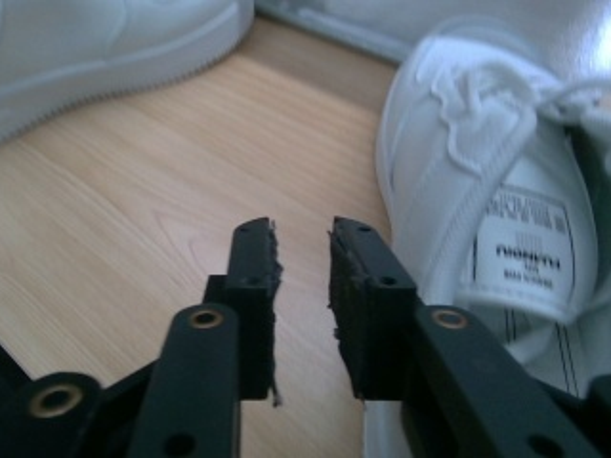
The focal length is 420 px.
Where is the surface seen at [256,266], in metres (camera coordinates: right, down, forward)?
(-0.010, 0.008, 0.085)

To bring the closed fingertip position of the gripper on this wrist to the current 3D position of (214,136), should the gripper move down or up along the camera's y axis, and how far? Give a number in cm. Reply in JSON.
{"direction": "up", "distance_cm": 6.8}

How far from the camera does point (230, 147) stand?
10.47 inches

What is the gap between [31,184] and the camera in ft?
0.798

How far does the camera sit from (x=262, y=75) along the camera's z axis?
1.013ft

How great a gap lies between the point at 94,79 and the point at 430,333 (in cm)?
28.8

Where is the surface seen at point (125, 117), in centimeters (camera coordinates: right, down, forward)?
(-12.6, -7.8, 27.9)

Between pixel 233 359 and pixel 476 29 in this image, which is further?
pixel 476 29

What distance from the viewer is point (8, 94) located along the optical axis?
0.798 feet

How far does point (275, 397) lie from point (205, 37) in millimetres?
247

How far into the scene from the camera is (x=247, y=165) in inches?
10.16

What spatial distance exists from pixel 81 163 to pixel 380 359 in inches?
9.73

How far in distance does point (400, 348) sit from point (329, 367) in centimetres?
12.3

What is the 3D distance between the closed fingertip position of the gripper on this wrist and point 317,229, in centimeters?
12.0

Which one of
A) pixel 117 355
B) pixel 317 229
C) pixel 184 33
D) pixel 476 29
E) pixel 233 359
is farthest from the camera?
pixel 476 29

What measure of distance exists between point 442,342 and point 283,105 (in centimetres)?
25.0

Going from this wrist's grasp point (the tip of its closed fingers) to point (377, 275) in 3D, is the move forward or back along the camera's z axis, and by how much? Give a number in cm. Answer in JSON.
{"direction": "back", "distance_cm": 3.4}

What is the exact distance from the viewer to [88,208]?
235 mm

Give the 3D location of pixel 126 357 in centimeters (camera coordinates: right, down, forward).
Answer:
(-8.4, 6.1, 18.8)

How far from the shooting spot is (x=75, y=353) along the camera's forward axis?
0.187 metres

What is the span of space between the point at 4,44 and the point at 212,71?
0.136 meters

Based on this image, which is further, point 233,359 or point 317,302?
point 317,302

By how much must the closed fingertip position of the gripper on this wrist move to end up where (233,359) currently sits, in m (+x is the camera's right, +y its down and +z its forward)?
(-0.009, 0.013, -0.052)

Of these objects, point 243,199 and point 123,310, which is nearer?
point 123,310

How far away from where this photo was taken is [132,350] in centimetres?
19.0

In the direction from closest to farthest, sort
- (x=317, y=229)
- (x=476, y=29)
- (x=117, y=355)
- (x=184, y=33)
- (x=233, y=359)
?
(x=233, y=359)
(x=117, y=355)
(x=317, y=229)
(x=184, y=33)
(x=476, y=29)

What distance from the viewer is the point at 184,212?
0.236 meters
